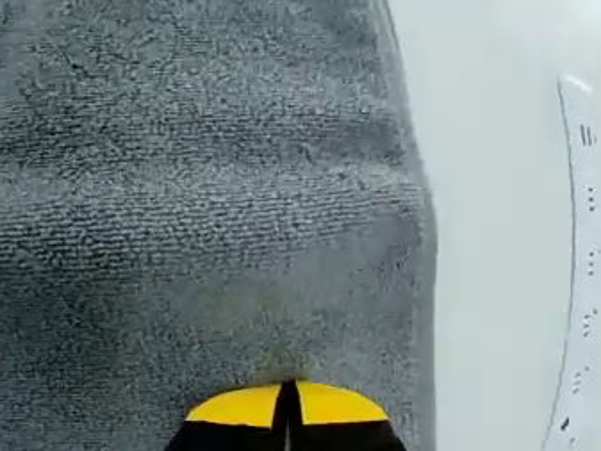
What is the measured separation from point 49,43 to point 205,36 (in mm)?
52

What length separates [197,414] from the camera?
8.9cm

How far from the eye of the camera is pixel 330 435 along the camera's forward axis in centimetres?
8.1

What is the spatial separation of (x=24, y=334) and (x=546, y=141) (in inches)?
9.55

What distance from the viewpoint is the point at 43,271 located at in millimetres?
90

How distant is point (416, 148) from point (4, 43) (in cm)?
14.9

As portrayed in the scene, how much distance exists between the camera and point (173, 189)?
0.341 ft

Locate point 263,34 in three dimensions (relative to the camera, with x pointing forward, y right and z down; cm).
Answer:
(11.4, -1.2, -6.3)

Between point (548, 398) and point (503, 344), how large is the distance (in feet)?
0.246

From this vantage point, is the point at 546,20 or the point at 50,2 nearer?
the point at 50,2

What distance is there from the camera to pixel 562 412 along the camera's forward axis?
183 mm

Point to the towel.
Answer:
[113, 100]

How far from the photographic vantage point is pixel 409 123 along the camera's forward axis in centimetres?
13.3

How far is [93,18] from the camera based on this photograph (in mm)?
93

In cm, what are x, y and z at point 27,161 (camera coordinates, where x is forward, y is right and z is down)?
(8.9, -8.0, -1.9)

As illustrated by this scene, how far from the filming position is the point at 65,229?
0.093 metres

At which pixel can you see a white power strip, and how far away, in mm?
[576,280], 179 mm

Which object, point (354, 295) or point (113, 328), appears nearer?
point (113, 328)
